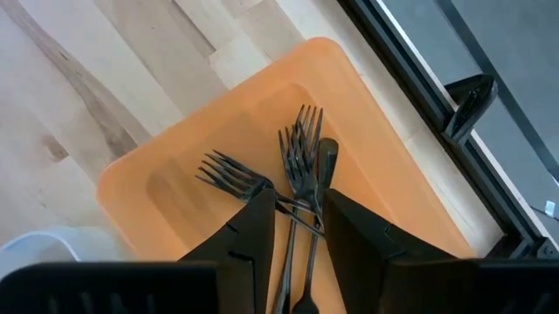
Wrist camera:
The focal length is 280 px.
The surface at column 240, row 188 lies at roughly 23.6 cm from the camera.
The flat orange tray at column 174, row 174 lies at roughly 23.4 cm from the camera.
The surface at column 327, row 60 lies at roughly 26.7 cm from the camera.
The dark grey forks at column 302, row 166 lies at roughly 24.9 cm from the camera.
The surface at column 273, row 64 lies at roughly 25.8 cm from the camera.
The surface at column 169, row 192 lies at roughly 23.3 cm from the camera.
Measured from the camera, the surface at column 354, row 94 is 26.8 cm away.
